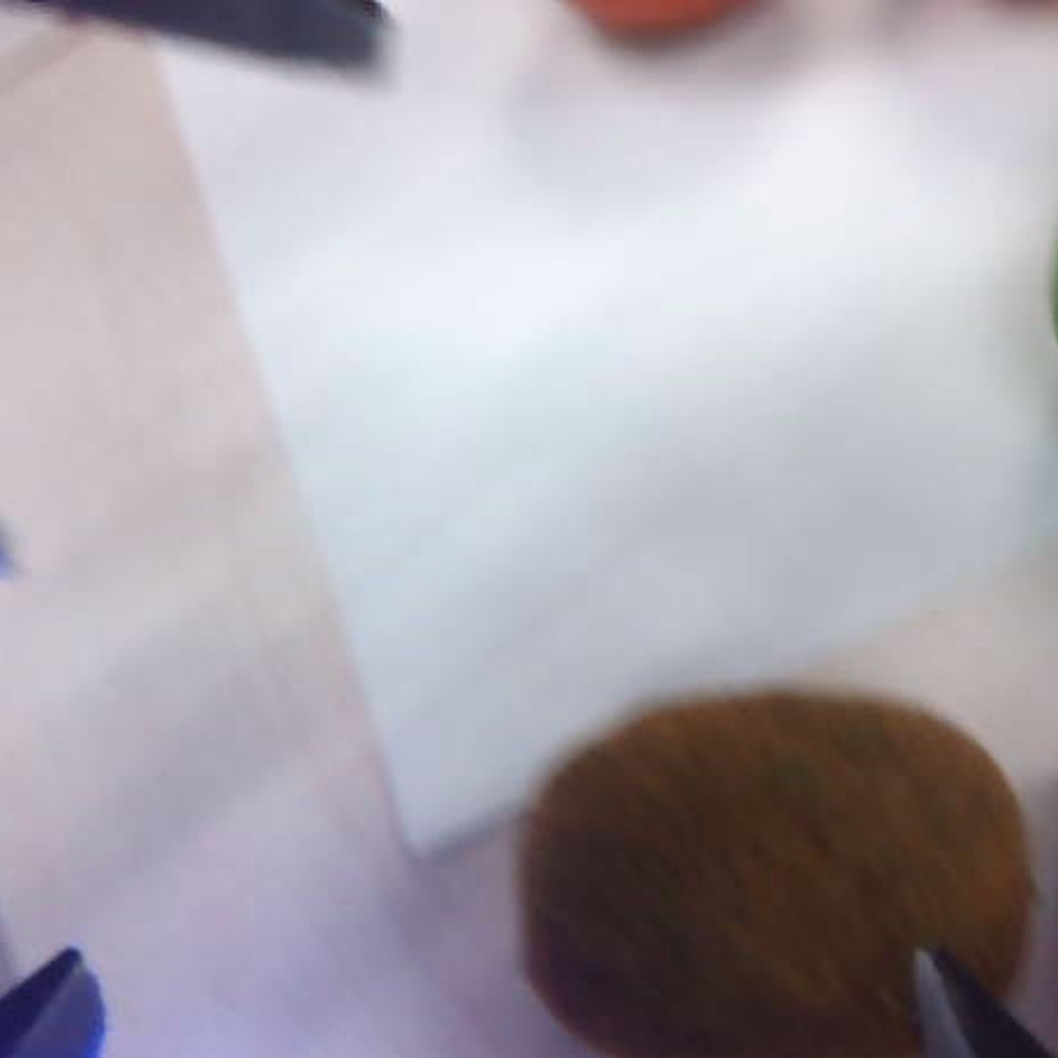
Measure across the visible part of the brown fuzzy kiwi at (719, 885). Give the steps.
True size ≈ 6.5 cm
Endpoints: (523, 885), (1031, 885)
Size in pixels = 1031 − 523 = 508 px
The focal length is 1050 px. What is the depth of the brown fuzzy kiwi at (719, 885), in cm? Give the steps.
Distance = focal length × true size / size in pixels = 1050 × 6.5 / 508 = 13.4 cm
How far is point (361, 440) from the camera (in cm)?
24.5
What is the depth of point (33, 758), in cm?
22.5
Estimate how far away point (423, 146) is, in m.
0.289
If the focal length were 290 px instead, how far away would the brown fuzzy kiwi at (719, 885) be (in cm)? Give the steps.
Distance = focal length × true size / size in pixels = 290 × 6.5 / 508 = 3.7 cm
